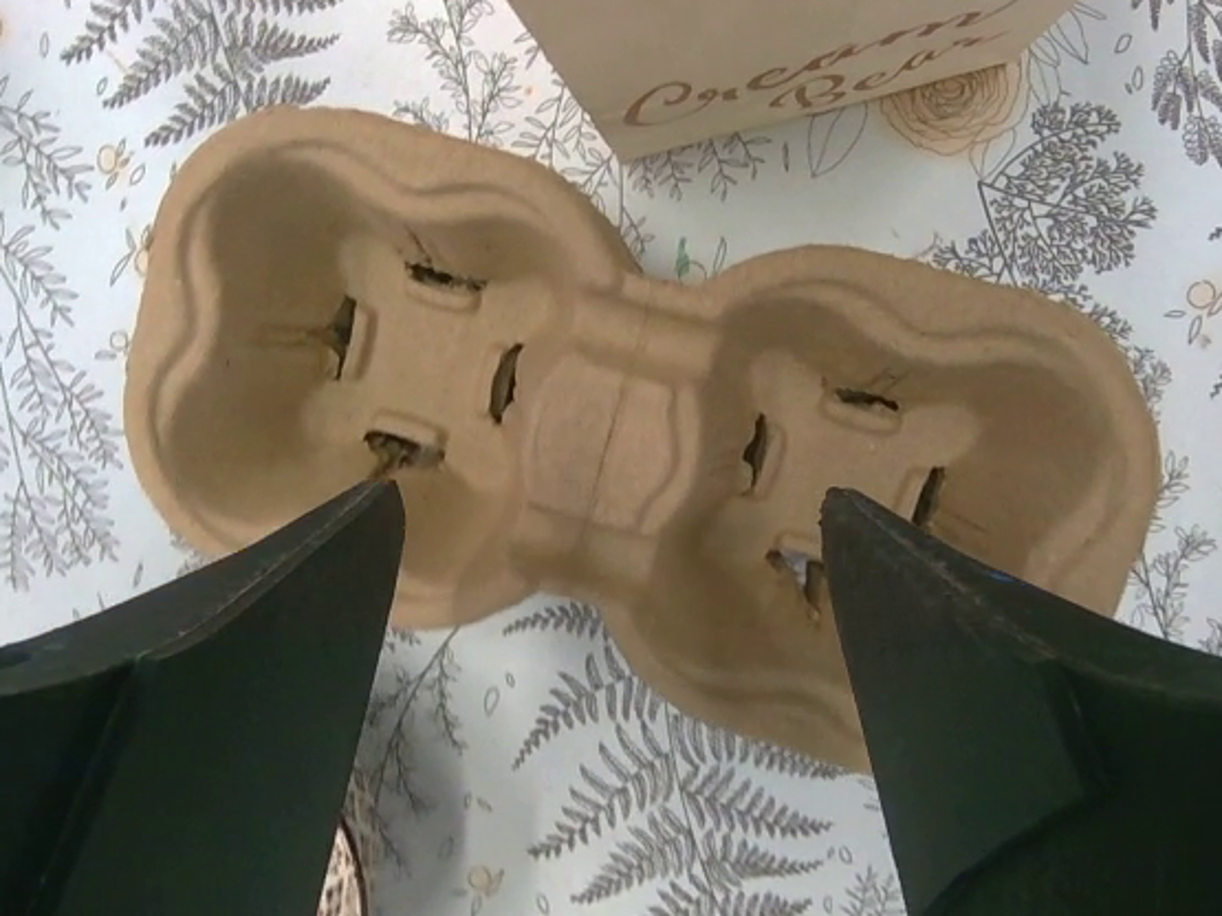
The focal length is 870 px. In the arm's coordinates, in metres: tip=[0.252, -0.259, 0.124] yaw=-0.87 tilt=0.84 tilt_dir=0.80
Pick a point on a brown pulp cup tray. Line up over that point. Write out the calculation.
Brown pulp cup tray: at (382, 296)
Going straight down, the gripper lands at: (626, 482)
Error right in the image ≈ -0.067 m
Error up in the image ≈ 0.041 m
Image right, in the arm's axes = (cos(yaw), sin(yaw)) = (cos(-0.87), sin(-0.87)) = (0.645, -0.764)
Image up, in the arm's axes = (-sin(yaw), cos(yaw)) = (0.764, 0.645)
Move = error right × image right + error up × image up = -0.067 × (0.645, -0.764) + 0.041 × (0.764, 0.645) = (-0.012, 0.078) m
New position = tip + move = (0.252, -0.259) + (-0.012, 0.078) = (0.240, -0.181) m
Length of the move = √((-0.012)² + 0.078²) = 0.079 m
Lined up before the move (within 0.02 m)? 0.079 ≥ 0.02, so no
